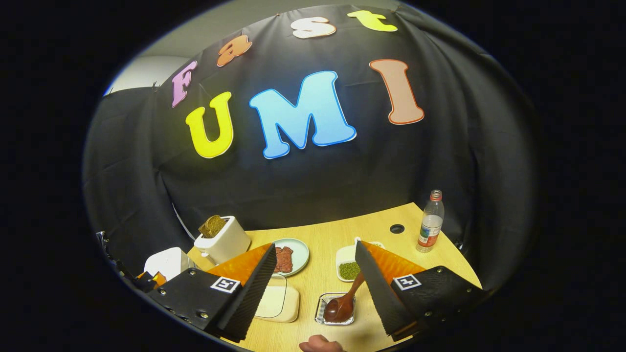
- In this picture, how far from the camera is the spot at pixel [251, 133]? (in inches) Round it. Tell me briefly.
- From the lens, the spot at pixel [251, 133] is about 20 inches away.
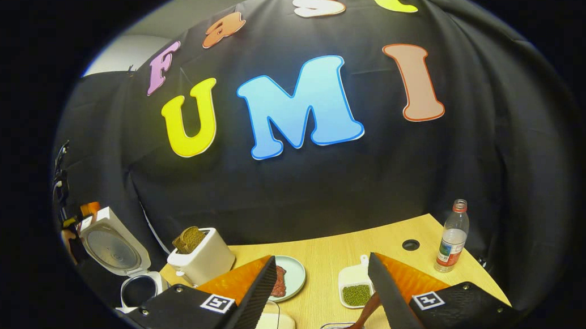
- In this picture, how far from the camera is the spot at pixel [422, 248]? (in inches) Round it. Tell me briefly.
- From the lens, the spot at pixel [422, 248] is about 13 inches away.
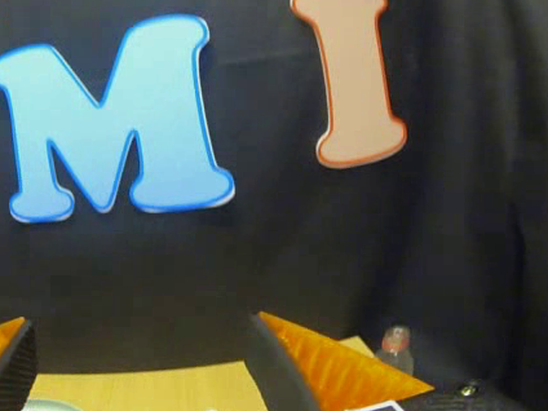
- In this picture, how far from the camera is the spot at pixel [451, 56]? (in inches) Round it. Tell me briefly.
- From the lens, the spot at pixel [451, 56] is about 23 inches away.
